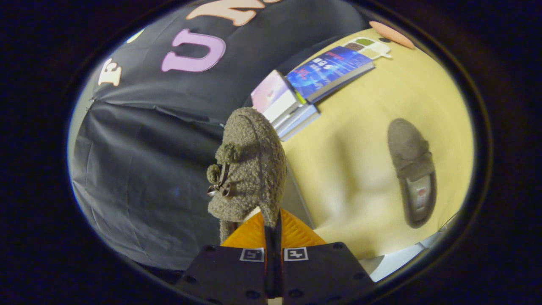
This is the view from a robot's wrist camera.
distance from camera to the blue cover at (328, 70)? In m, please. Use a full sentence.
The camera is separated from the blue cover at (328, 70) by 0.302 m.
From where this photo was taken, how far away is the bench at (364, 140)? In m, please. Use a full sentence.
The bench at (364, 140) is at a depth of 0.275 m.
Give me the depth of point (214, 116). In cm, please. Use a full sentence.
Point (214, 116) has a depth from the camera of 83.9 cm.
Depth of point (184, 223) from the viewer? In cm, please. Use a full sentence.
From the lens, point (184, 223) is about 53.2 cm away.
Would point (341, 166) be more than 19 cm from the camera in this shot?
Yes.
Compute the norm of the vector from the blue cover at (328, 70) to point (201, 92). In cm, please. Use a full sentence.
The straight-line distance between the blue cover at (328, 70) and point (201, 92) is 67.0 cm.
